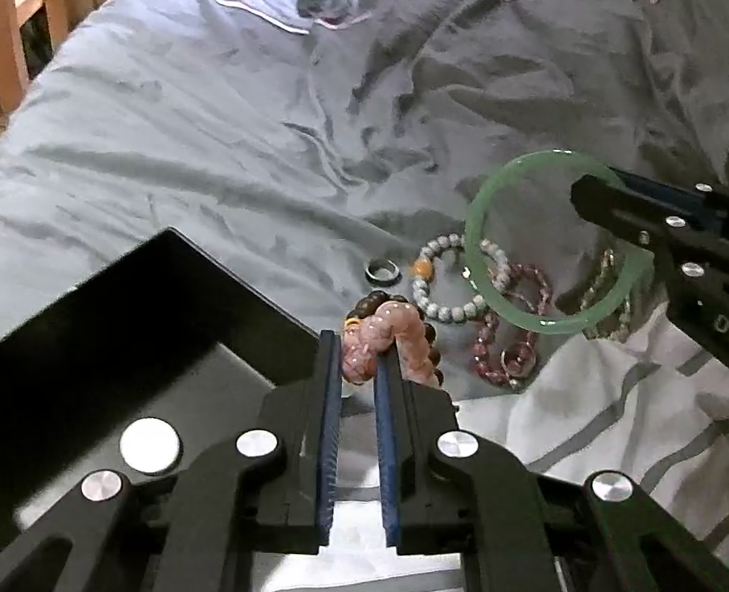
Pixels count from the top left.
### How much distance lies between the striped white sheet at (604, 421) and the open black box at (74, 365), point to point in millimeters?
~262 mm

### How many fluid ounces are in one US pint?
16 fluid ounces

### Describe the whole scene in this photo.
Two black robotic grippers are working over a bed covered with rumpled grey and striped fabric. Several beaded bracelets and a ring lie on the bedding, and one gripper holds a pale green bangle. An open black box with a round white object inside sits on the left.

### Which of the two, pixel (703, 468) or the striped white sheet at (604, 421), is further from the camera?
the striped white sheet at (604, 421)

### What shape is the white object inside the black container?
It is round, like a disc.

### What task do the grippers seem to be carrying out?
They seem to be picking up jewellery, perhaps to put it in the black box.

